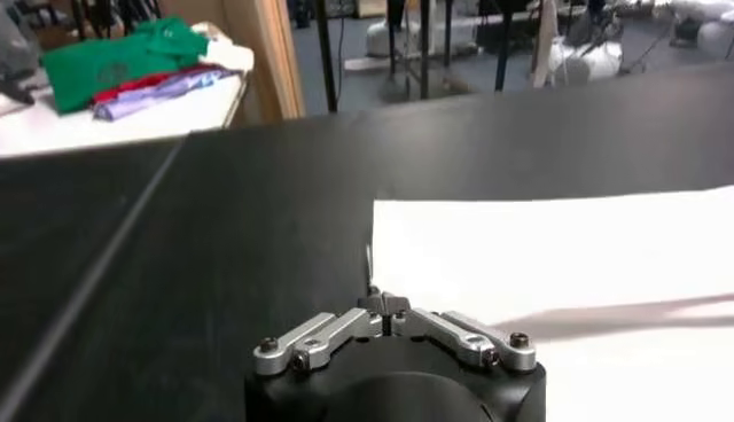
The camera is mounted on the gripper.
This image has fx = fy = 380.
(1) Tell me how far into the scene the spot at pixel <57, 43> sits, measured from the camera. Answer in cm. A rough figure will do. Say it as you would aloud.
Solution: three hundred ten centimetres
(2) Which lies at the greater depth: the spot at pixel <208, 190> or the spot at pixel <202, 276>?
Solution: the spot at pixel <208, 190>
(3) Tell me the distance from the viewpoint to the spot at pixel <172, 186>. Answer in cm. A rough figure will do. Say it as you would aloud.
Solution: forty-two centimetres
